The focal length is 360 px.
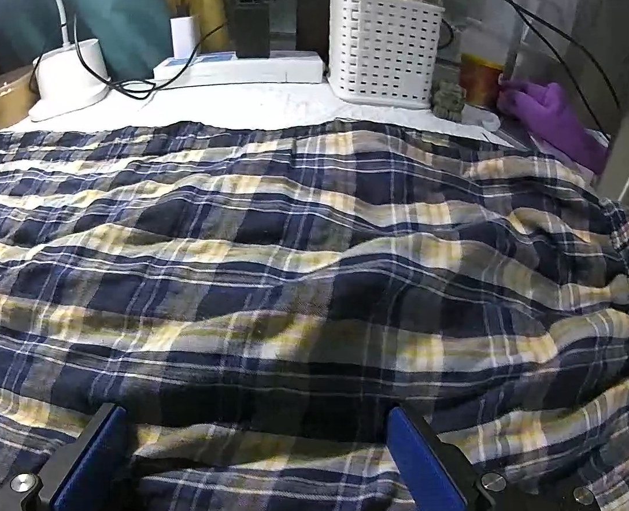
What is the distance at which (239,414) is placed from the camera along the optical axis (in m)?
0.093

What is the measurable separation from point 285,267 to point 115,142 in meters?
0.173

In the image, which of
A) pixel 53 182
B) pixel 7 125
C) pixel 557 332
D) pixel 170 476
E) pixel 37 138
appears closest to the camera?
pixel 170 476

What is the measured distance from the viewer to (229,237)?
5.78 inches

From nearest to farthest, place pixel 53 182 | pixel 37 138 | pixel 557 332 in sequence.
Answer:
pixel 557 332 < pixel 53 182 < pixel 37 138

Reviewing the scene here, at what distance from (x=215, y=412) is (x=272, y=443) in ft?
0.063

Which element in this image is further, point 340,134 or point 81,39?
point 81,39

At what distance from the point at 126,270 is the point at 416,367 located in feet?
0.382

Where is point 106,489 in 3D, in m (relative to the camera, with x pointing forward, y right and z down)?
(0.069, -0.056, 0.063)

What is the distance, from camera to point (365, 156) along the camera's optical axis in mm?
180

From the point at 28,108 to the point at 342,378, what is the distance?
486mm

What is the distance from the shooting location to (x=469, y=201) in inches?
6.63

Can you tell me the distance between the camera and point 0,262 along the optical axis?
136 mm

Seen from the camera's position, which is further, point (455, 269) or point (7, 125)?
point (7, 125)

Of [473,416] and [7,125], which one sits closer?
[473,416]

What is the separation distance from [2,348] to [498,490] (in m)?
0.183

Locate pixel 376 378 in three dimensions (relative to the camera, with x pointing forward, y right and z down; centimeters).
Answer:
(10.4, 2.0, 3.7)

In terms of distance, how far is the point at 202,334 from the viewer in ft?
0.348

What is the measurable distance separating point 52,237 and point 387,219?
0.551ft

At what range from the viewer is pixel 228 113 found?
0.955ft

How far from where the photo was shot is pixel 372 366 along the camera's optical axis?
10.5 centimetres

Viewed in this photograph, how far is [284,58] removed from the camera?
14.10 inches

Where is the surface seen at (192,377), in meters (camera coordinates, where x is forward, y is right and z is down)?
(0.096, -0.036, 0.036)
